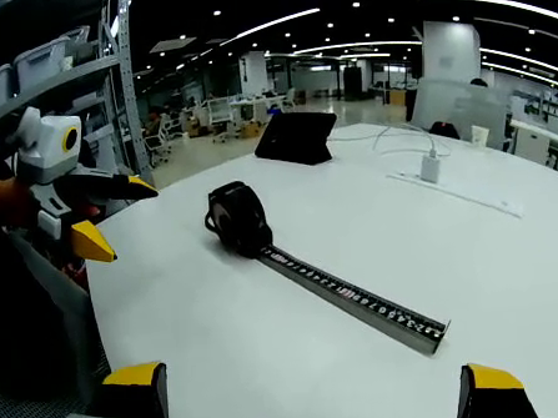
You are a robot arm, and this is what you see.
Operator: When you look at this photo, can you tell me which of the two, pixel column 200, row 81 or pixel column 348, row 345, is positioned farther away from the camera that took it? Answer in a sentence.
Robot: I'd go with pixel column 200, row 81.
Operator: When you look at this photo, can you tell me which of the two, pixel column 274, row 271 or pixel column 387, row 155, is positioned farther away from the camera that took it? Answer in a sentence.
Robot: I'd go with pixel column 387, row 155.
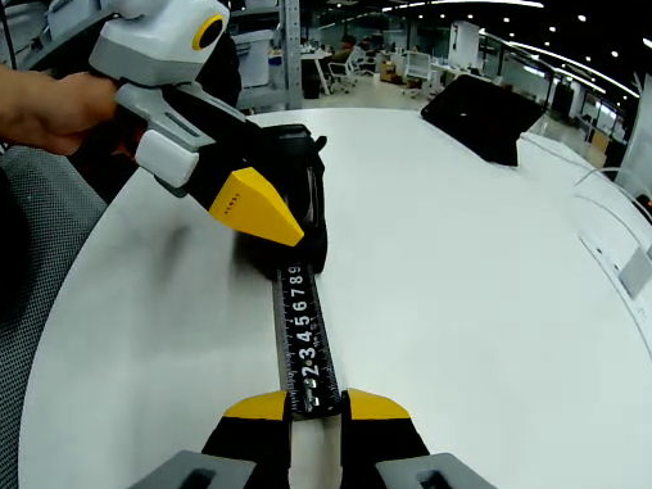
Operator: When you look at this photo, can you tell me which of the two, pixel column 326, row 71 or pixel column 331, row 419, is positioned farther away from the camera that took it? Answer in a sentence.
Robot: I'd go with pixel column 326, row 71.
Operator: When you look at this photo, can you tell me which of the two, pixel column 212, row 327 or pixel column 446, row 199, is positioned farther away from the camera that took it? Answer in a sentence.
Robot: I'd go with pixel column 446, row 199.
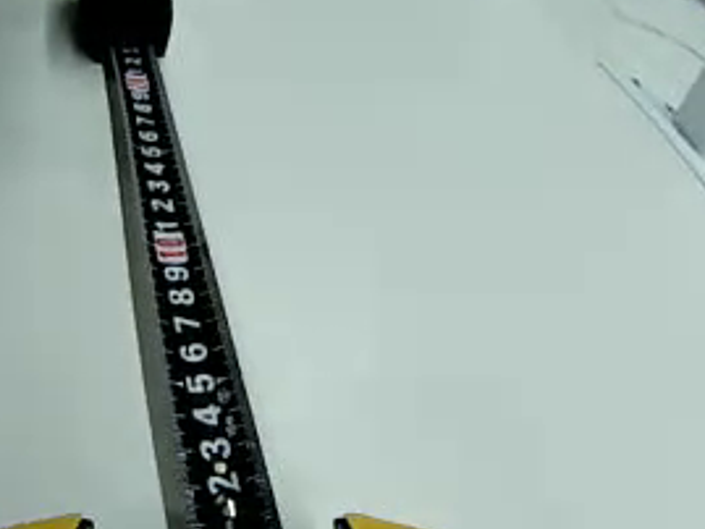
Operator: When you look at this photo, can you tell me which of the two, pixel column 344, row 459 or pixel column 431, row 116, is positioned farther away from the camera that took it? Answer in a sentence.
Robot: I'd go with pixel column 431, row 116.
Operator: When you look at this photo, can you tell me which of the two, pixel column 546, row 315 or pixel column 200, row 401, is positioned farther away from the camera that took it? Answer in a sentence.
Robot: I'd go with pixel column 546, row 315.
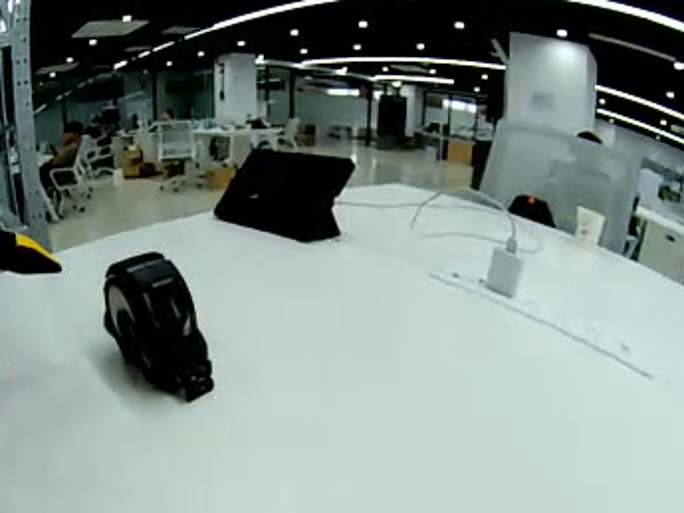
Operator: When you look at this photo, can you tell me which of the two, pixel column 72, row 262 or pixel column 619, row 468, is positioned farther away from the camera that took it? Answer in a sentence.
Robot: I'd go with pixel column 72, row 262.
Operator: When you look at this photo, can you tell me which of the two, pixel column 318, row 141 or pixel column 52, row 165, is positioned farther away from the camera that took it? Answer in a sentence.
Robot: I'd go with pixel column 318, row 141.
